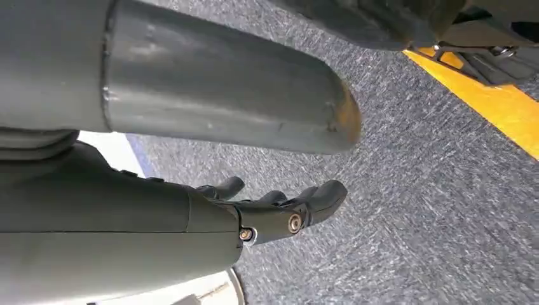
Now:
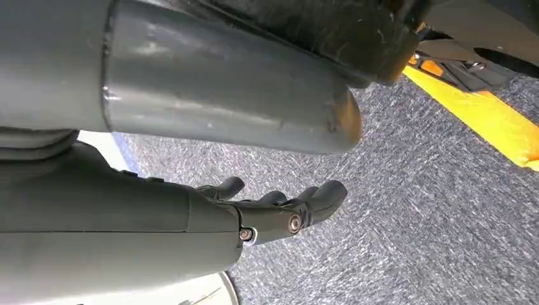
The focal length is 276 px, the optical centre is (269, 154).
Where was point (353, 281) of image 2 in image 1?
[362, 280]
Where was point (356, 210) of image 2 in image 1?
[367, 207]
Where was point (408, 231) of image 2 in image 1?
[421, 230]
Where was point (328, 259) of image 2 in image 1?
[337, 257]
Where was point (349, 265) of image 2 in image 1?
[358, 264]
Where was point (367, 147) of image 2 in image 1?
[380, 142]
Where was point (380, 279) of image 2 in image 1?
[390, 279]
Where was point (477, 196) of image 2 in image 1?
[497, 195]
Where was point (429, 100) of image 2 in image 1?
[448, 94]
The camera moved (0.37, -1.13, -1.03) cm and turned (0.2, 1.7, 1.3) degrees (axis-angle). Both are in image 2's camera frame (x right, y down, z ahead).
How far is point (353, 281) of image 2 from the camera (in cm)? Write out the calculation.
Same point in image 1: (362, 280)
Lens distortion: small
With the camera's turn undone = (362, 280) rotated by (-0.2, -1.7, -1.3) degrees = (356, 278)
Parallax in x = 356 - 353 = 3 px, too small to triangulate
Depth ≈ 63.5 cm
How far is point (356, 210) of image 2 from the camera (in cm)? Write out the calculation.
Same point in image 1: (367, 207)
Lens distortion: small
With the camera's turn undone = (367, 207) rotated by (-0.2, -1.7, -1.3) degrees = (359, 205)
Parallax in y = 205 - 210 = -5 px, too small to triangulate
Depth ≈ 61.1 cm
